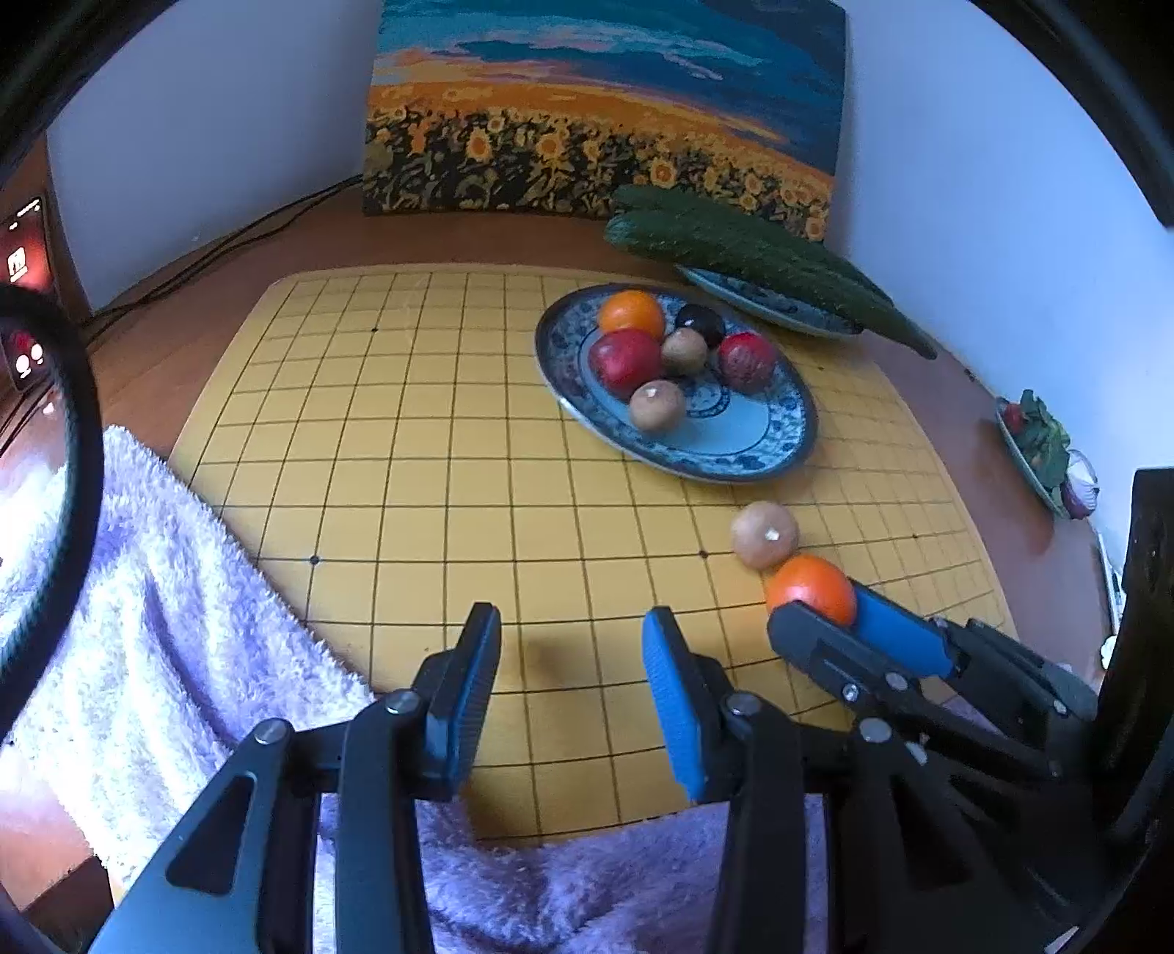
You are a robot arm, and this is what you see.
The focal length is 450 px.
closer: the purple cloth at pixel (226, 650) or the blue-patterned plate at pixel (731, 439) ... The purple cloth
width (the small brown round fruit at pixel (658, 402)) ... 2 cm
